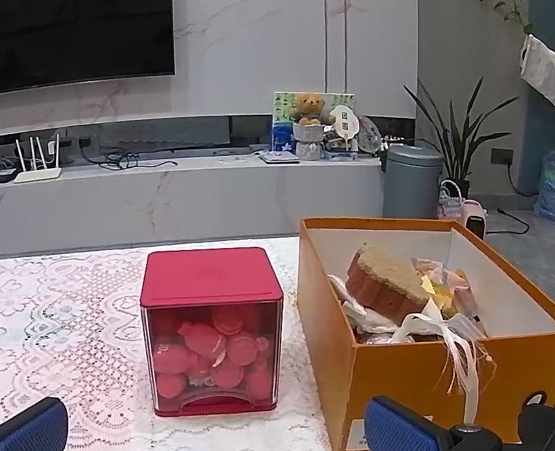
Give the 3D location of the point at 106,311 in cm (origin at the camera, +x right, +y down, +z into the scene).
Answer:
(-21.0, 10.4, 55.8)

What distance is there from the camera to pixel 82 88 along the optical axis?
1841mm

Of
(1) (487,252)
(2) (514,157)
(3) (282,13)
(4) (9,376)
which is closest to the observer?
(4) (9,376)

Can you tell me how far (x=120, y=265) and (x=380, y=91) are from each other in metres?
1.770

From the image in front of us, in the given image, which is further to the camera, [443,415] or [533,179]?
[533,179]

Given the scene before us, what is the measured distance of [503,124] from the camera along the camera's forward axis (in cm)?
235.8

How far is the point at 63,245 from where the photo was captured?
5.878 ft

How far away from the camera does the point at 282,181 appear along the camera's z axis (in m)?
1.923

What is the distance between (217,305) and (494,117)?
2.389 metres

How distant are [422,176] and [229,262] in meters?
1.528

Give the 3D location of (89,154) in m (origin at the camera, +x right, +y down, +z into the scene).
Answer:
(-0.796, -0.320, 1.946)

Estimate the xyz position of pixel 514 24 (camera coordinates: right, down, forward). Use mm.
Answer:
(1278, -1098, 2183)

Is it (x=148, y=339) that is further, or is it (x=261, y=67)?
(x=261, y=67)

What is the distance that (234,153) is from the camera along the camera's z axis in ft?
6.835

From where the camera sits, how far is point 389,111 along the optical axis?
86.51 inches

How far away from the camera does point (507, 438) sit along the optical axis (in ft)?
1.148

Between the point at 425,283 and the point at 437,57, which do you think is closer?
the point at 425,283

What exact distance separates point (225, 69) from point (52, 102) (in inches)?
29.28

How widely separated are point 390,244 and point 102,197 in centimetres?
144.7

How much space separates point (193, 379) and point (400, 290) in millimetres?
190

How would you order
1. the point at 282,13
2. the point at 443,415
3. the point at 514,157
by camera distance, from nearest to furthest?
the point at 443,415
the point at 282,13
the point at 514,157

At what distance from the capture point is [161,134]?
203.8 cm

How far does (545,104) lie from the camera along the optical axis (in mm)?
2340
